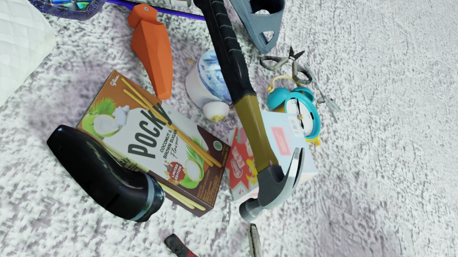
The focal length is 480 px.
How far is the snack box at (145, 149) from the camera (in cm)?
59.9
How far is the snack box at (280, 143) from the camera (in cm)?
65.9
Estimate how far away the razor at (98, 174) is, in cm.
52.7
